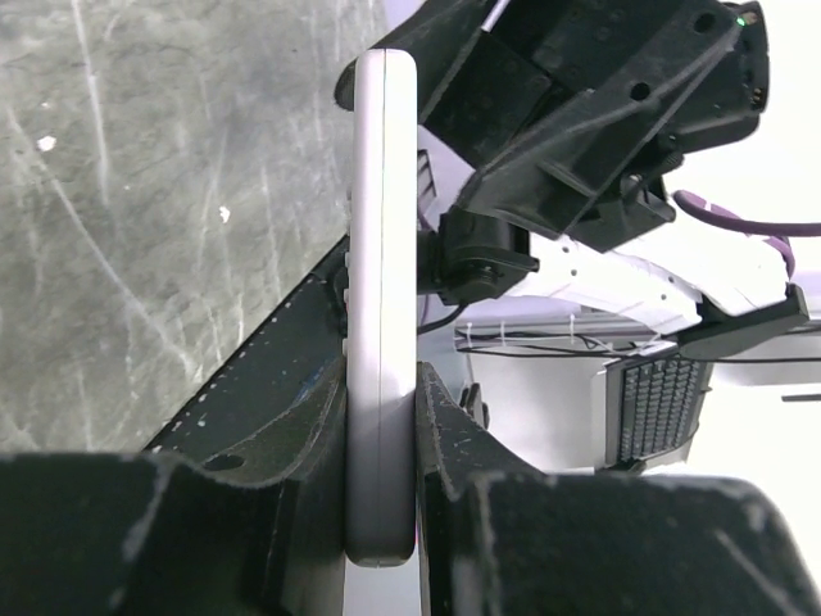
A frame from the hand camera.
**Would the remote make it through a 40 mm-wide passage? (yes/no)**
yes

